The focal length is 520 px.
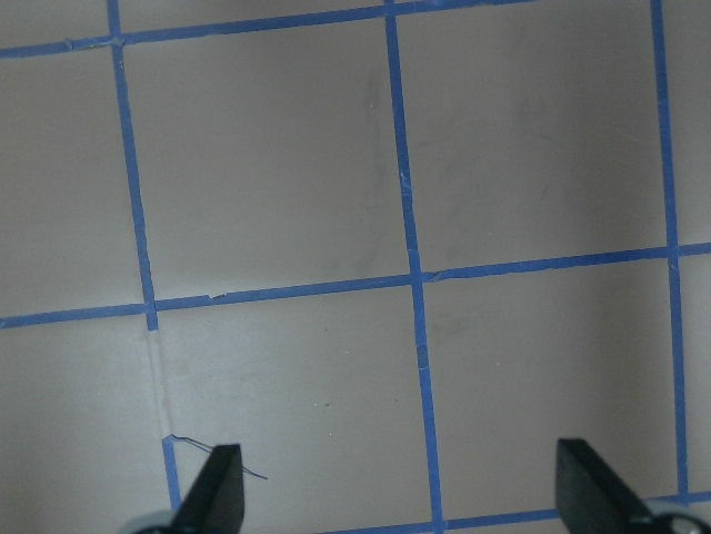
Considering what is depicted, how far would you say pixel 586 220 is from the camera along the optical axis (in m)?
0.472

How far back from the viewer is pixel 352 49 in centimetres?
45.7

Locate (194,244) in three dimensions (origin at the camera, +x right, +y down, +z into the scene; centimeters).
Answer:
(-14.8, -2.1, 47.1)

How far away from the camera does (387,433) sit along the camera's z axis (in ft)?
1.600

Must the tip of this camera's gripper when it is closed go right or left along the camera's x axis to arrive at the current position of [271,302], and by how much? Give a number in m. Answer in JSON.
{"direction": "left", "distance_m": 0.091}

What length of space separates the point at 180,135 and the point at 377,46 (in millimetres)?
192

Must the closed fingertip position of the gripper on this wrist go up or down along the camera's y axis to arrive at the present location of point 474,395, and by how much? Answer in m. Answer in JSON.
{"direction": "down", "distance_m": 0.063}

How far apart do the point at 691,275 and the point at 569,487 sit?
0.428 m

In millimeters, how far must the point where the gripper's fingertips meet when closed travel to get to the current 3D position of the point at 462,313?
330

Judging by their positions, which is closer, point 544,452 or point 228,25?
point 228,25

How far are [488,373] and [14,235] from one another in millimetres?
453

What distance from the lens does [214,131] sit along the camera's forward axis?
462 mm

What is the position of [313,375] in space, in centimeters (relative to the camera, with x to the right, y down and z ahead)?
(-4.1, 10.1, 48.2)

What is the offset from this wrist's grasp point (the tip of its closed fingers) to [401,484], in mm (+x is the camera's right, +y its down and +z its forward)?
(30, 149, 332)

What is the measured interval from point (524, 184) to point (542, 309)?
0.117 meters

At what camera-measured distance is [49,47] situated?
17.89 inches

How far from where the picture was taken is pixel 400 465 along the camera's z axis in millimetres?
490

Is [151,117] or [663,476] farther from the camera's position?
[663,476]

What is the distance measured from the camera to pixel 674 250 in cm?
47.5

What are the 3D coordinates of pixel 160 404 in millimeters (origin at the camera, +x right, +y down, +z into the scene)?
(-184, 128, 483)

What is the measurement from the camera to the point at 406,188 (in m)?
0.468

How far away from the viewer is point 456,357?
1.581 feet

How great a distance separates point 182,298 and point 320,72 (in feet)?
0.784

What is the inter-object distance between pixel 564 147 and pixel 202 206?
1.087 ft
